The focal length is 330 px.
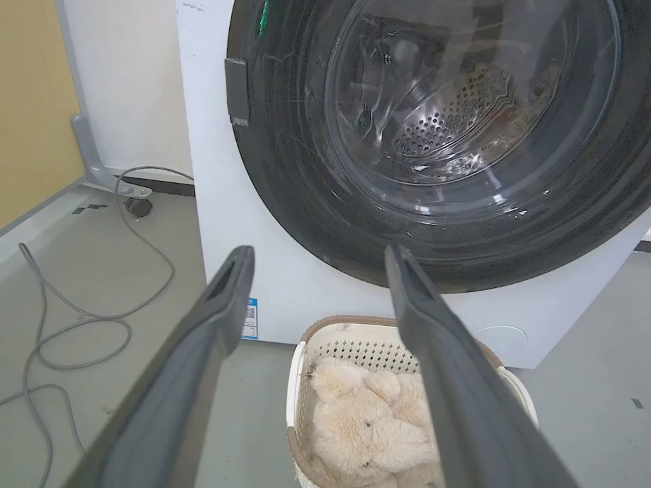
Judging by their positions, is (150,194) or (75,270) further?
(150,194)

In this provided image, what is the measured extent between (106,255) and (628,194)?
0.985 m

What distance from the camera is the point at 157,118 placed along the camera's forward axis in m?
0.902

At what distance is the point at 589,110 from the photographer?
0.355 metres

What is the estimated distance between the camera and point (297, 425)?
393 millimetres

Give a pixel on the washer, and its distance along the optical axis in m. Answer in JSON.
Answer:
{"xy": [221, 237], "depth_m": 0.470}

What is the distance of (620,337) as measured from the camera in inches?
29.12

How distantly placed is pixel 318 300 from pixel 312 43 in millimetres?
361

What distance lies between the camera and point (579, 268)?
46.5cm

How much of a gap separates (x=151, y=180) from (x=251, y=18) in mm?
882

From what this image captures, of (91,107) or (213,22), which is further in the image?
(91,107)

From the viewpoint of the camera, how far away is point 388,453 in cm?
38.5

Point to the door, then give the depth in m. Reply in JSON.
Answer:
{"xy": [479, 129], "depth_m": 0.431}

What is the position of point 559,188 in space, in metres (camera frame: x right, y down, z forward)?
(0.289, -0.069, 0.400)

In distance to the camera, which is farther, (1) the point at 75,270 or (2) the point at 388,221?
(1) the point at 75,270

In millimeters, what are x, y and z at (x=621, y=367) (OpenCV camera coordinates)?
(625, 263, 674)

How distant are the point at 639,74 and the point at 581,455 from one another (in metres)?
0.572

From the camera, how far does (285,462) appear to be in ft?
1.594

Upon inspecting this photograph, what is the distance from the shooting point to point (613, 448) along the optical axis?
1.767ft
